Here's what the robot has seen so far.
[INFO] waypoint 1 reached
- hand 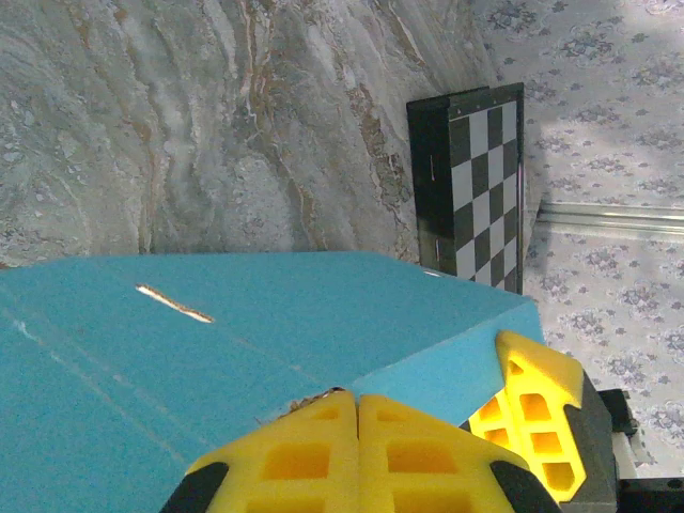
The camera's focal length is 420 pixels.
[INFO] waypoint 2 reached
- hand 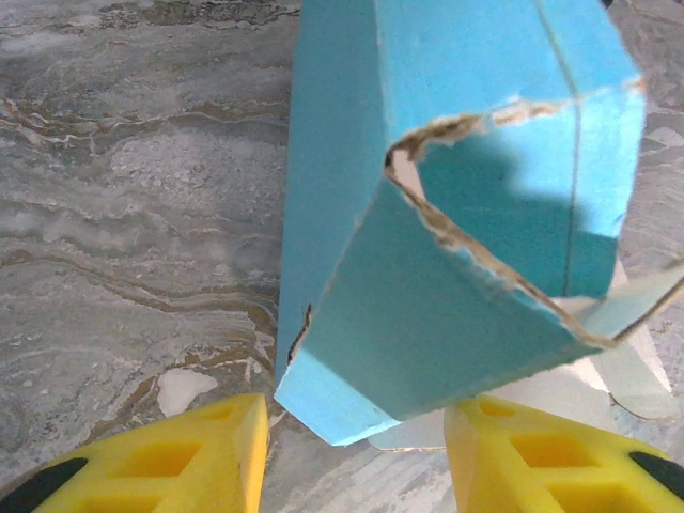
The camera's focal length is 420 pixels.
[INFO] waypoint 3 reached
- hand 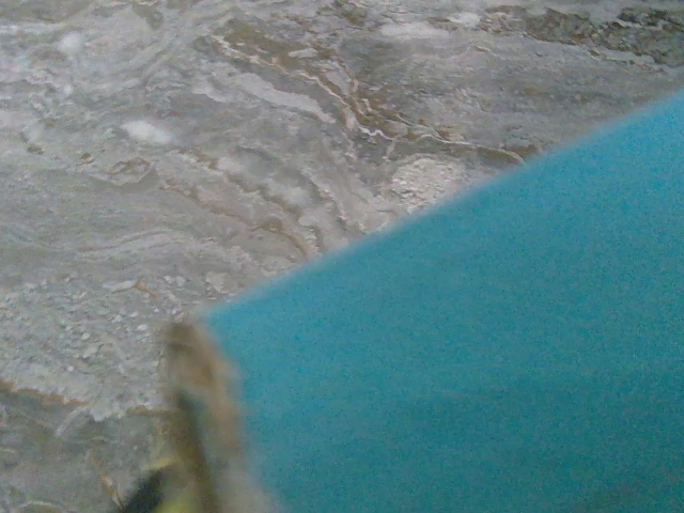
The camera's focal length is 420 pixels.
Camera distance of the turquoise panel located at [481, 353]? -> Approx. 145 mm.
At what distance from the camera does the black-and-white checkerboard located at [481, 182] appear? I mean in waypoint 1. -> Approx. 421 mm.
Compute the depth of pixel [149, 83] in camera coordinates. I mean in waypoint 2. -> Approx. 236 mm.
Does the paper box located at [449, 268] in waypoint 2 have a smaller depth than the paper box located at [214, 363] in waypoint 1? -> Yes.
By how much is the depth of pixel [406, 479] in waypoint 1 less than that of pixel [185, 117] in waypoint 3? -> 167 mm.
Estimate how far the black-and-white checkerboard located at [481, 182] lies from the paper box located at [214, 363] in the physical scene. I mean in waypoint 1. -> Approx. 371 mm.
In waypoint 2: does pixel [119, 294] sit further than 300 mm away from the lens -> No.
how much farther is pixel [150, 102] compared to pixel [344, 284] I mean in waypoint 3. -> Approx. 68 mm.
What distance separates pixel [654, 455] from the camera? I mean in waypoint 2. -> Approx. 62 mm.
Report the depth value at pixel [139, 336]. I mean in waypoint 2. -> Approx. 168 mm.
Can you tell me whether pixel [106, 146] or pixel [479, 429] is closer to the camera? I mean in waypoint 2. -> Pixel [479, 429].
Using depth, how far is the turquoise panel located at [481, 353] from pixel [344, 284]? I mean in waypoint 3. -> Approx. 57 mm.
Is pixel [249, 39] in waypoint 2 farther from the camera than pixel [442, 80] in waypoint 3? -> Yes.
